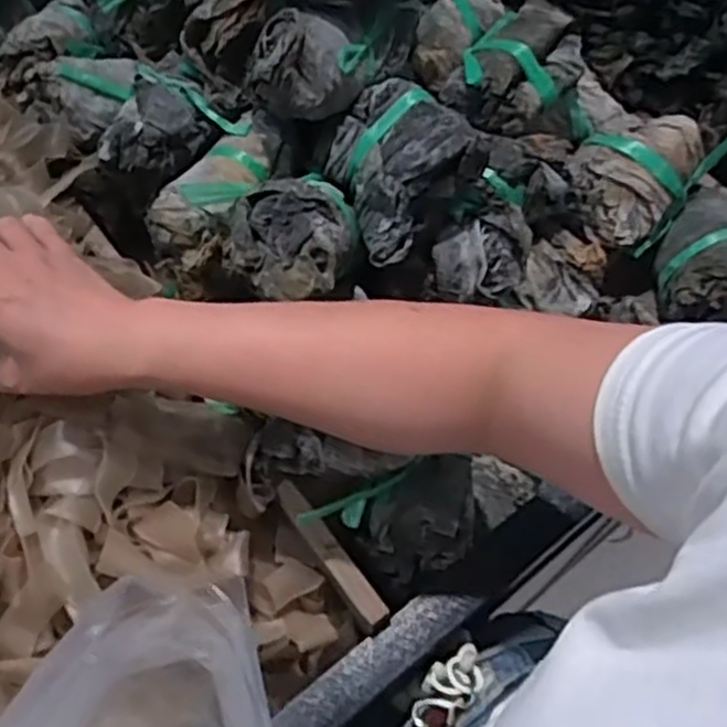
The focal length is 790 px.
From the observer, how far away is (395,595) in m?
0.532

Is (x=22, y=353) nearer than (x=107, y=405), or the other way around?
(x=22, y=353)

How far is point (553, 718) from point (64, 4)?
24.03 inches

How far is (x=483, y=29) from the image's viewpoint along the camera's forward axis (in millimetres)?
602

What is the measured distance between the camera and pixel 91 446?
1.512ft

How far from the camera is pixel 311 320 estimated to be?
0.427 m

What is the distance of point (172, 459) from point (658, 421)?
11.65 inches

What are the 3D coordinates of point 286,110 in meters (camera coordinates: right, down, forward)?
(-0.050, -0.165, 0.501)

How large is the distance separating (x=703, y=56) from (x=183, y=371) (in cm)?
47.6

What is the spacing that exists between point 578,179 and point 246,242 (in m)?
0.256

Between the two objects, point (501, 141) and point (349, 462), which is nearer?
point (349, 462)

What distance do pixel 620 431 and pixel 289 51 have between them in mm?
303

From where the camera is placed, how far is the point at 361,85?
51.0 centimetres

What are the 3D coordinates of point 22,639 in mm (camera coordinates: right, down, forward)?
(-190, 152, 443)

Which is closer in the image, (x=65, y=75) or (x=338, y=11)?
(x=338, y=11)

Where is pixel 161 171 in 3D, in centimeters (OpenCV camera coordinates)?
(-14.3, -13.6, 54.0)

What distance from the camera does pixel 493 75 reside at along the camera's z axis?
1.747ft

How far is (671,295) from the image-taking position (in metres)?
0.581

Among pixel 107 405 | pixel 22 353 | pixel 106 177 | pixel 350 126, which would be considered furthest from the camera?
pixel 106 177

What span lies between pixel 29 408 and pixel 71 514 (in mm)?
68

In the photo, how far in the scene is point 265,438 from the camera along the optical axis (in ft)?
1.620

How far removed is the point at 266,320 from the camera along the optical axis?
42.7cm

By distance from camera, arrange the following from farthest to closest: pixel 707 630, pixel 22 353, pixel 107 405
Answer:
1. pixel 107 405
2. pixel 22 353
3. pixel 707 630
